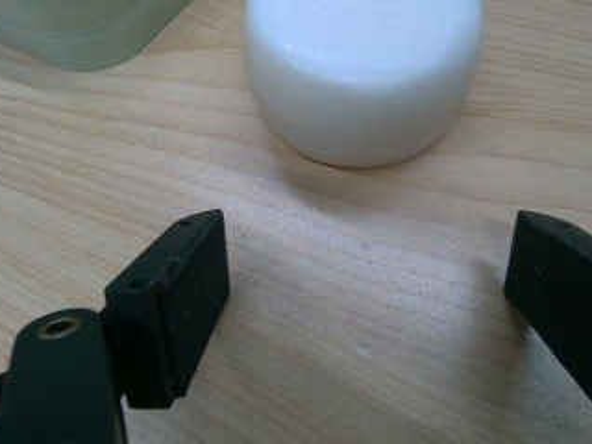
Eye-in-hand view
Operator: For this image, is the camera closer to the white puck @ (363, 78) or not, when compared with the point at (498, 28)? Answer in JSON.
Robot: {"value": true}
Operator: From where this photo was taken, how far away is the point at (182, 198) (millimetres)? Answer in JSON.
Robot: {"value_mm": 122}
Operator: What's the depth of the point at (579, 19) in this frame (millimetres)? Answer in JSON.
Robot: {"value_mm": 146}
